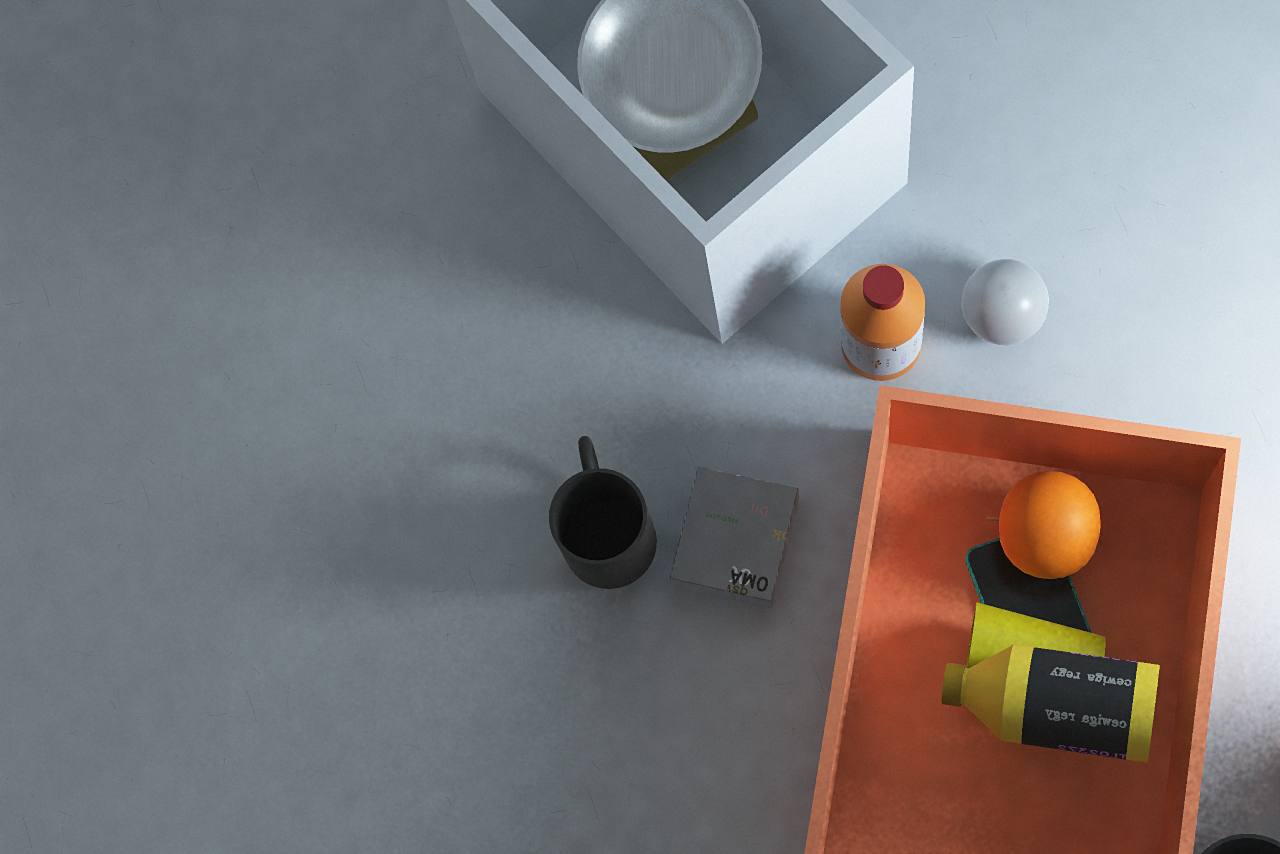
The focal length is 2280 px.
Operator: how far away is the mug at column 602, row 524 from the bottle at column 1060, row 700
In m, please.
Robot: ~0.39 metres
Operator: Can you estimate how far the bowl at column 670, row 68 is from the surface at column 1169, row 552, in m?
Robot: Straight line: 0.53 metres.
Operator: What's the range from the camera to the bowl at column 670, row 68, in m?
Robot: Maybe 1.72 metres.
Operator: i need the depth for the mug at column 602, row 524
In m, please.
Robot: Depth: 1.78 metres.
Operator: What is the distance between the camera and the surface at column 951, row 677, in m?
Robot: Estimated at 1.62 metres.
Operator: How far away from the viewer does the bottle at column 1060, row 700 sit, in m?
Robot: 1.58 metres from the camera.
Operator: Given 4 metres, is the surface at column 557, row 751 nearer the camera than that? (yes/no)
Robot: Yes
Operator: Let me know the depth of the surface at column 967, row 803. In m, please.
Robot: 1.69 metres, roughly.
